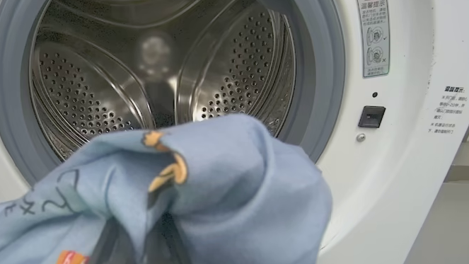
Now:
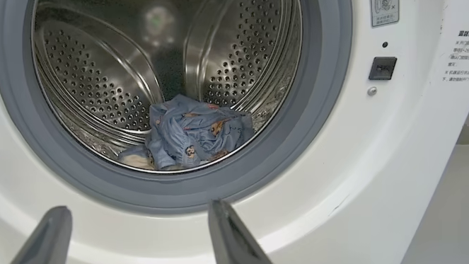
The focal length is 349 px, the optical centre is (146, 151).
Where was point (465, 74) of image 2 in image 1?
[449, 127]
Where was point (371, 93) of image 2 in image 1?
[359, 139]
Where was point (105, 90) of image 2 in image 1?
[97, 114]
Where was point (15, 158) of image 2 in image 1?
[3, 181]
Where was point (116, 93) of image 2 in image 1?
[108, 117]
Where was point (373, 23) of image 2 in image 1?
[365, 74]
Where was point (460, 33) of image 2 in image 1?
[446, 89]
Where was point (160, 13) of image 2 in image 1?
[157, 43]
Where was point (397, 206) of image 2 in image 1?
[381, 249]
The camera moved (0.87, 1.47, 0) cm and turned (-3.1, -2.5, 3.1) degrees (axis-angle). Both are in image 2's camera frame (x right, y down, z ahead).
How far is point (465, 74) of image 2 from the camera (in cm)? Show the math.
In image 1: (449, 127)
Lens distortion: too large to triangulate
Estimated depth ≈ 31.7 cm
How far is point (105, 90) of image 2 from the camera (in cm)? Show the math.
In image 1: (97, 114)
Lens distortion: small
Corrected for the turn = (97, 114) rotated by (3.1, 2.5, -3.1) degrees = (110, 97)
Parallax in y = 97 - 90 = 7 px, too small to triangulate
Estimated depth ≈ 73.7 cm
